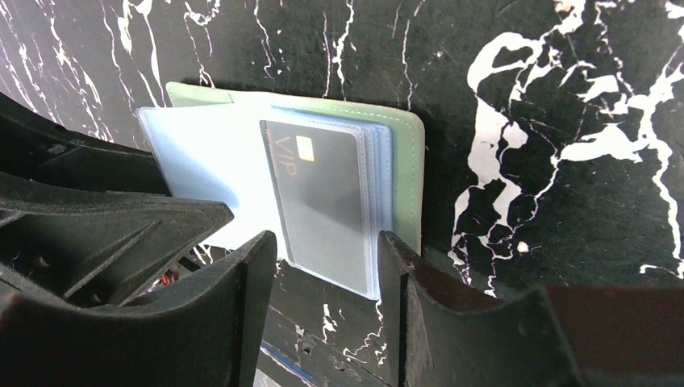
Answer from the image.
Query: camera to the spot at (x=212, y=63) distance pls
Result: Approximately 0.178 m.
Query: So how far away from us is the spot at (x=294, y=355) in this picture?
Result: Approximately 0.298 m.
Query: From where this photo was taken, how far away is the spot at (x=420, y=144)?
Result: Approximately 0.130 m.
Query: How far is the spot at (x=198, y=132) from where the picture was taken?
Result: Approximately 0.175 m.
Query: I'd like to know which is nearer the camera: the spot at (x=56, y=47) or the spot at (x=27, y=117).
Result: The spot at (x=27, y=117).
